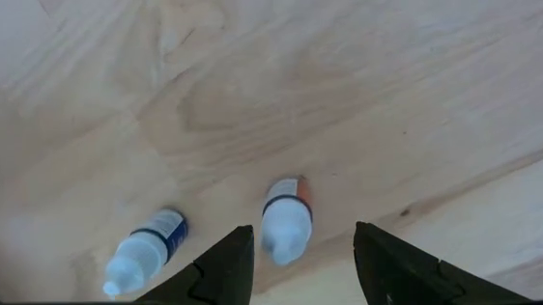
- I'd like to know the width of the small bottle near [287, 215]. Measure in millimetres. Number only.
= 17
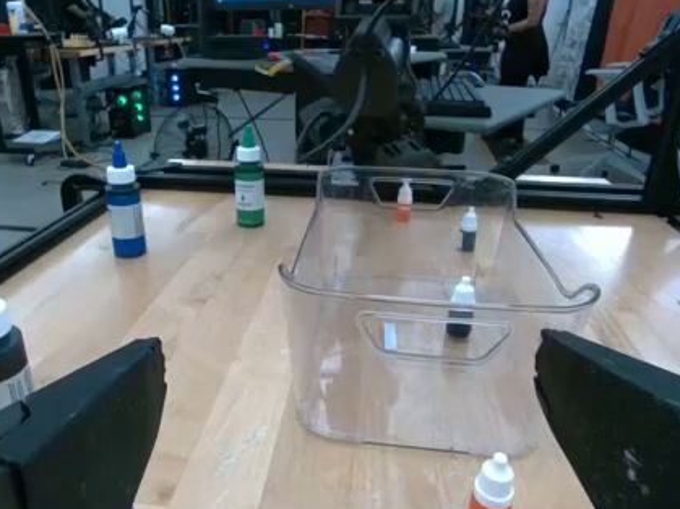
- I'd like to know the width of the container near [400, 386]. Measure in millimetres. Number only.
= 144
